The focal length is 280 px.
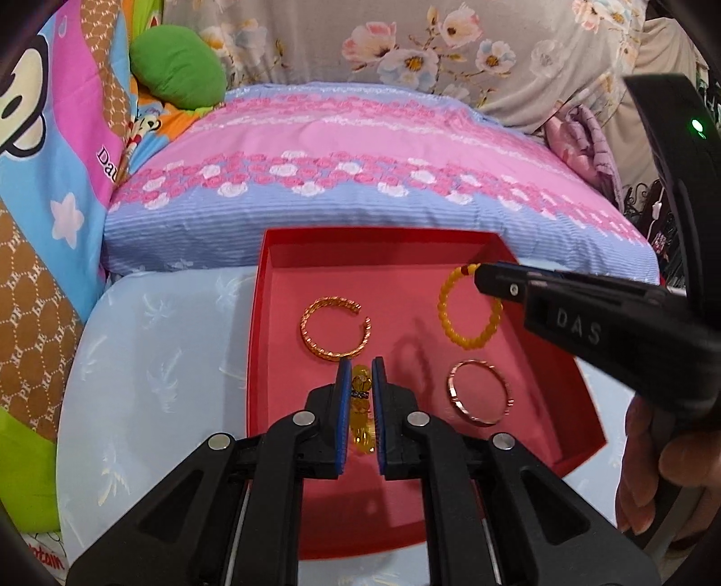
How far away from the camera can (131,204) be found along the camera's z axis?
25.7cm

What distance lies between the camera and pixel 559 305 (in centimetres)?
7.4

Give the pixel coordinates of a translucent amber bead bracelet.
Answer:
(360,408)

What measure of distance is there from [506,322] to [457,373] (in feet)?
0.286

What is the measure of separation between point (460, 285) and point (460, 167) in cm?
26.8

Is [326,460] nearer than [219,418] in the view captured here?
Yes

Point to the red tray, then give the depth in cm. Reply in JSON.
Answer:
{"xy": [257, 325], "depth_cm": 17.7}

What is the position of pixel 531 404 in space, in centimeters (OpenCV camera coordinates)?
(15.1, 9.8, 19.6)

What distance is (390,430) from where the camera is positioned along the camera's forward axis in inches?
2.85

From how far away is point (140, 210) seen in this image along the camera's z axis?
0.824 ft

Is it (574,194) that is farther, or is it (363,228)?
(574,194)

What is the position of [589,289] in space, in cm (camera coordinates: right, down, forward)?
(8.3, -0.1, 7.5)

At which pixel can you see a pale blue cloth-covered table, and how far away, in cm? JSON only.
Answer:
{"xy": [162, 361], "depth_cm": 18.5}

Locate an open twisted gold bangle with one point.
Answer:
[335,331]

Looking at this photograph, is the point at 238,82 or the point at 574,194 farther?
the point at 238,82

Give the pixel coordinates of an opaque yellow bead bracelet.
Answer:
(468, 309)

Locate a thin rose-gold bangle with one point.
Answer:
[480, 392]

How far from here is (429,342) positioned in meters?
0.230

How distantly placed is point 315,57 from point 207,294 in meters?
0.916

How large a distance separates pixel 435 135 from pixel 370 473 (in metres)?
0.635

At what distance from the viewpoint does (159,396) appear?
165 millimetres

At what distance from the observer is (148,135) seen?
339 millimetres

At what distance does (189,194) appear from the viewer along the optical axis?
276 mm
